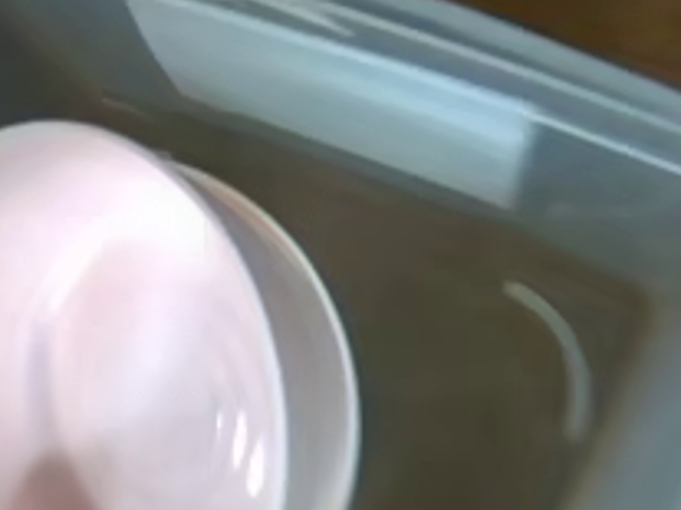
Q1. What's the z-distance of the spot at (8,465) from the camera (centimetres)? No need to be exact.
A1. I'd estimate 22 cm.

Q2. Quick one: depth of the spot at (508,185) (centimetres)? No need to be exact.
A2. 23 cm or so.

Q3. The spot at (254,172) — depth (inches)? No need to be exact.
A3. The spot at (254,172) sits about 11 in away.

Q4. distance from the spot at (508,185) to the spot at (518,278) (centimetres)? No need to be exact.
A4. Estimated: 5 cm.

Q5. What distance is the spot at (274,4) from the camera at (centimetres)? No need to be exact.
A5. Its depth is about 19 cm.

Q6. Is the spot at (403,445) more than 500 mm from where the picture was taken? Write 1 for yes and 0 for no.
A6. 0

